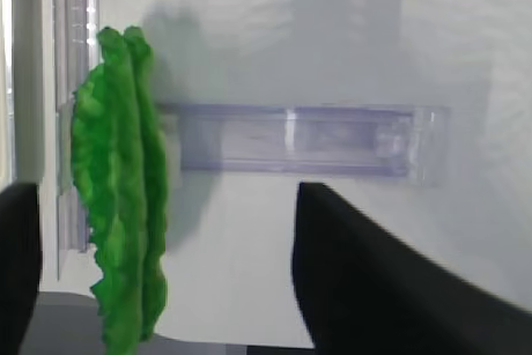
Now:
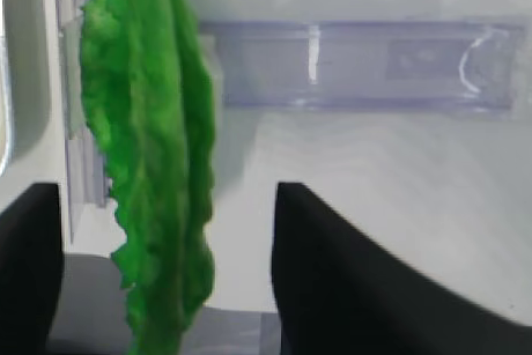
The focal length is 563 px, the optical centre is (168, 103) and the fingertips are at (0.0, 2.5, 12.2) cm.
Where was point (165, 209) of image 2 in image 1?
[129, 241]
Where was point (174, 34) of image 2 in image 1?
[139, 126]
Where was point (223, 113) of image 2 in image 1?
[181, 175]
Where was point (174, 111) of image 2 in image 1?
[138, 178]
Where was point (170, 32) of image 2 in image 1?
[137, 126]
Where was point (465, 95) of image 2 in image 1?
[372, 164]
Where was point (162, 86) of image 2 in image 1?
[130, 162]
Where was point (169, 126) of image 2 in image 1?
[134, 187]
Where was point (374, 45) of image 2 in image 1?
[298, 124]
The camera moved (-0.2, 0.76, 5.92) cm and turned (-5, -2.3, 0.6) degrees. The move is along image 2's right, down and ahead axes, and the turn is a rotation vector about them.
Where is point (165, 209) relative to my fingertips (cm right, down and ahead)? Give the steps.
Match in image 1: (129, 241)
Lens distortion: small, but the parallax is too slight for a reliable depth
Depth ≈ 12.8 cm
Right of the camera = (x − centre x) × depth / focal length = (165 − 168) × 12.8 / 563 = -0.1 cm
Down from the camera = (y − centre y) × depth / focal length = (209 − 103) × 12.8 / 563 = 2.4 cm
From the fingertips = (right, down, depth) − fingertips = (-0.1, 2.4, 12.8) − (0.0, 2.5, 12.2) = (-0.1, -0.1, 0.6) cm
Between the fingers? maybe
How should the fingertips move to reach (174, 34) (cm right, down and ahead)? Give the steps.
Match in image 1: (139, 126)
Lens distortion: small
Without the rotation = (139, 126) rotated by (5, 2.3, -0.6) degrees = (162, 77)
Disparity in y = 77 − 34 = 43 px
Pixels from centre = 77 − 103 = -26 px
Depth = (focal length × move down − pixels from centre × move ahead) / disparity = (563 × 0.76 − (-26) × 5.92) / 43 = (427.88 − (-153.92)) / 43 = 581.8 / 43 = 13.5 cm
Right of the camera = (x − centre x) × depth / focal length = (174 − 168) × 13.5 / 563 = 0.1 cm
Down from the camera = (y − centre y) × depth / focal length = (34 − 103) × 13.5 / 563 = -1.7 cm
From the fingertips = (right, down, depth) − fingertips = (0.1, -1.7, 13.5) − (0.0, 2.5, 12.2) = (0.1, -4.2, 1.3) cm
Between the fingers? no
